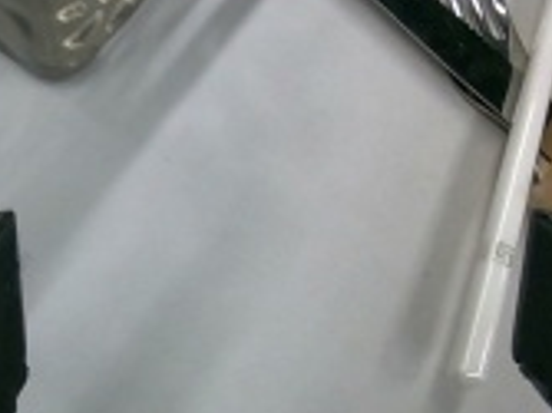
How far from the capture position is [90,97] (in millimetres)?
177

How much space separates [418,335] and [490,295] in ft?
0.064

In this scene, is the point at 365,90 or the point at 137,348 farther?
the point at 365,90

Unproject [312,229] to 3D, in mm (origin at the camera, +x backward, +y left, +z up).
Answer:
(-179, -9, -6)

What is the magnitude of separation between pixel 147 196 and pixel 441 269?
75mm

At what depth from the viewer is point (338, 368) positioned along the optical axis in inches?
6.75

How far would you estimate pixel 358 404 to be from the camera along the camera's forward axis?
170mm

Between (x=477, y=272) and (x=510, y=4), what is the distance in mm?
78

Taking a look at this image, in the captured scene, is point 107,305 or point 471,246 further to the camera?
point 471,246

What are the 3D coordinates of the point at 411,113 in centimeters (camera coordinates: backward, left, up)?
(-19.2, -3.5, 2.4)

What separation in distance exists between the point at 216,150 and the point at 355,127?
0.037 meters

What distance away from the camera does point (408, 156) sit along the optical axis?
0.188 meters

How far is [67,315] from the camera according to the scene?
16.3 cm

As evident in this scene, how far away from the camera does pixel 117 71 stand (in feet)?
0.590

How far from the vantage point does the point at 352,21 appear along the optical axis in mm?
195

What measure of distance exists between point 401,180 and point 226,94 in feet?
0.163

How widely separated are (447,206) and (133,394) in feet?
0.298

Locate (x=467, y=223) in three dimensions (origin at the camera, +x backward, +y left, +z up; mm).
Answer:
(-187, -48, -4)

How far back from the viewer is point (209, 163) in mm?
178

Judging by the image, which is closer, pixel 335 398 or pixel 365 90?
pixel 335 398

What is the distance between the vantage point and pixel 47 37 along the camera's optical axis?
0.497ft
